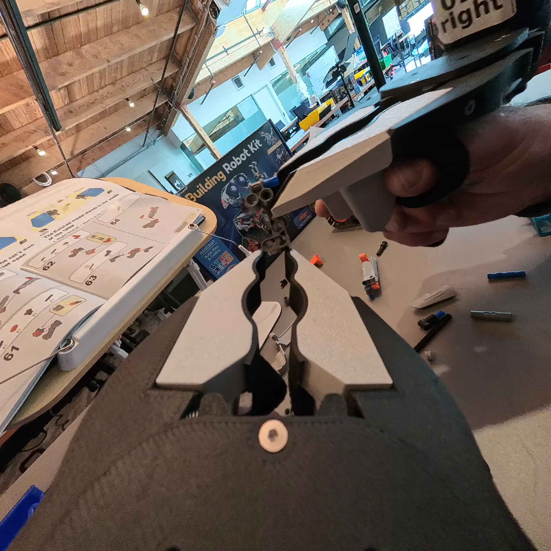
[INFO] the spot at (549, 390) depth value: 0.14 meters
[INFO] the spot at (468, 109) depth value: 0.11 meters
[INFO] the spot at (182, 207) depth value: 0.36 meters
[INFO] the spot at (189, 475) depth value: 0.04 meters
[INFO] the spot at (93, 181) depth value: 0.38 meters
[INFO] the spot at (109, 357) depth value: 1.64 meters
